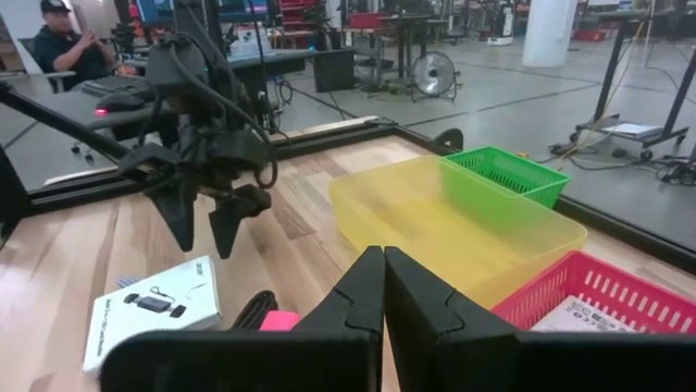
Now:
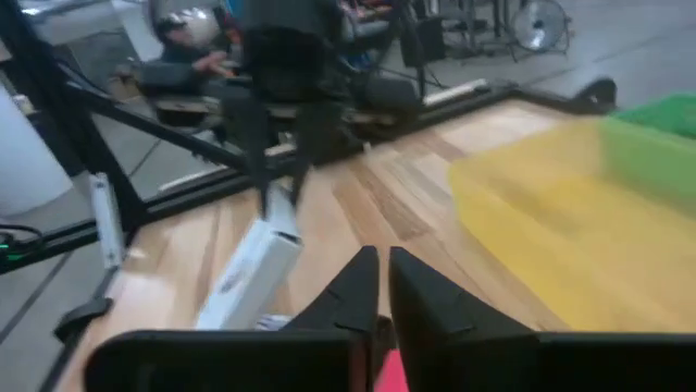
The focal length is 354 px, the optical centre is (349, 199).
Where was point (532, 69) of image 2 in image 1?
[426, 110]
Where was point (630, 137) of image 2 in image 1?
[456, 172]
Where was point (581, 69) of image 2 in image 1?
[463, 116]
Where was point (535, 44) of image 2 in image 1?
[430, 89]
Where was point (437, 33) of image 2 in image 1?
[349, 65]
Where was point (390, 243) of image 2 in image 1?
[281, 241]
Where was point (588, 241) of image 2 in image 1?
[423, 243]
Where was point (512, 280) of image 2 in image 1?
hidden
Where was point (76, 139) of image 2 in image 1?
out of view
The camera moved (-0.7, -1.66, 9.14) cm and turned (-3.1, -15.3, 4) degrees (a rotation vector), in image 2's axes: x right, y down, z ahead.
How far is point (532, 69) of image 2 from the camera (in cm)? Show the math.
Match in image 1: (426, 110)
Lens distortion: small
With the camera's turn undone = (426, 110) rotated by (3.1, 15.3, -4) degrees = (528, 70)
Disparity in x = 528 − 532 = -4 px, too small to triangulate
Depth by eye ≈ 328.4 cm
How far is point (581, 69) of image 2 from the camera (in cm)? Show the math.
Match in image 1: (463, 116)
Lens distortion: small
With the camera's turn undone = (463, 116) rotated by (3.1, 15.3, -4) degrees = (575, 70)
Disparity in x = 575 − 581 = -6 px, too small to triangulate
Depth by eye ≈ 298.3 cm
